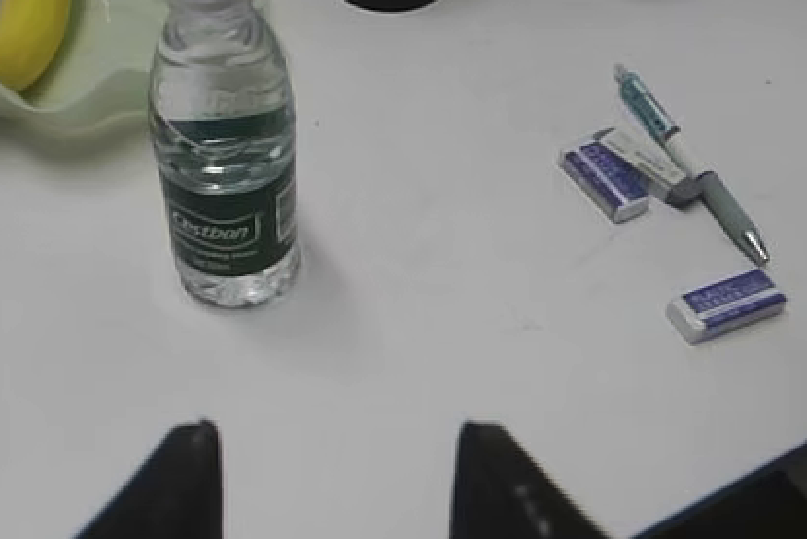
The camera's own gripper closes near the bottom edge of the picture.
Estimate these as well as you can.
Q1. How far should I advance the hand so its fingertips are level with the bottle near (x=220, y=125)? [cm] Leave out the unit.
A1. 24.9

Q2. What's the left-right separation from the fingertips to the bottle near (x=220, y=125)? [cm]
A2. 3.9 left

